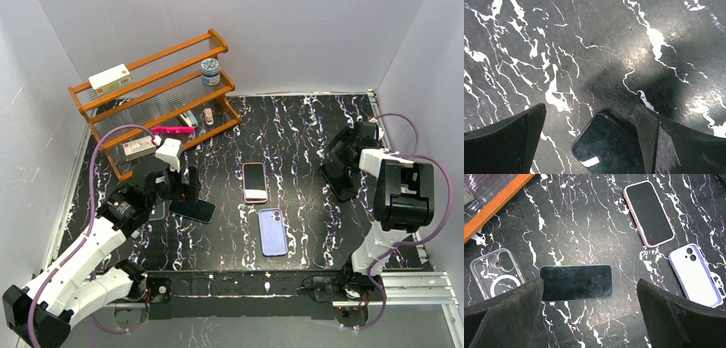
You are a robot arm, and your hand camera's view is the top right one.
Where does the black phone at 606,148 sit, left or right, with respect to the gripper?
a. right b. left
a

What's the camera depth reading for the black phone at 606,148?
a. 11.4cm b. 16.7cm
b

